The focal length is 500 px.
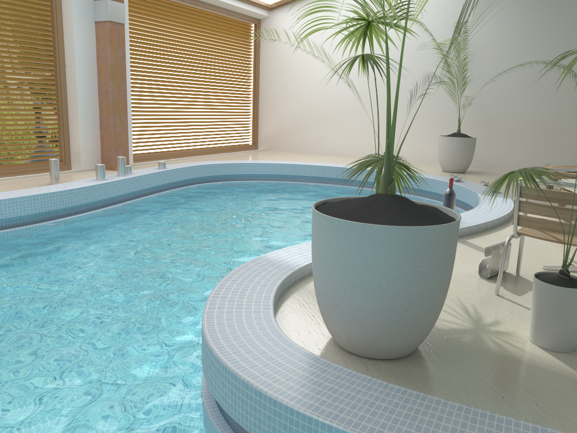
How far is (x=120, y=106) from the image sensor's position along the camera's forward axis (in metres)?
7.68

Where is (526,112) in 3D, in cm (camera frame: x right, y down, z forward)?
(443, -193, 930)

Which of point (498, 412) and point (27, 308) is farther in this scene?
point (27, 308)

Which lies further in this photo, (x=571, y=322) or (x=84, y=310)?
(x=84, y=310)

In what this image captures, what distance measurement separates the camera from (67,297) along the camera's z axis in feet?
11.3

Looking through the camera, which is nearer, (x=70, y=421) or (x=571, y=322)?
(x=70, y=421)

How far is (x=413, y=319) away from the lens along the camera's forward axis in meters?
2.09

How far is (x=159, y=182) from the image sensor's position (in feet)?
24.1

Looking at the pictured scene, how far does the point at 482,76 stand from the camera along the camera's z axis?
31.3 ft

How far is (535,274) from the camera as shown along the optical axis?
8.08ft

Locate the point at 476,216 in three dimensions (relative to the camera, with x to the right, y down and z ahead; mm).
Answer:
(1860, 3, 4947)

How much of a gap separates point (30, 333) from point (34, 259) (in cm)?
150

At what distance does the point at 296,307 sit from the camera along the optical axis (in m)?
2.77

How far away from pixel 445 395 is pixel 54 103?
58.3 feet

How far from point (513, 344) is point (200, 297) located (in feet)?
6.70

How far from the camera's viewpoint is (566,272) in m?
2.36

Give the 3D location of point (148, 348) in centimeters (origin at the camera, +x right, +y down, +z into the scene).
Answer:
(-78, 73, 279)

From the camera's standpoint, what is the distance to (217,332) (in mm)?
2254

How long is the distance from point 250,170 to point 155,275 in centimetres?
507

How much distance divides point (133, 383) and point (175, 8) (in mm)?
8700

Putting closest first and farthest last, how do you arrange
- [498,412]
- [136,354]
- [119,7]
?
[498,412]
[136,354]
[119,7]

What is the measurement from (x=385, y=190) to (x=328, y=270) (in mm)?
448

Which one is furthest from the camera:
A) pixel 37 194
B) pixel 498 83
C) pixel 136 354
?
pixel 498 83
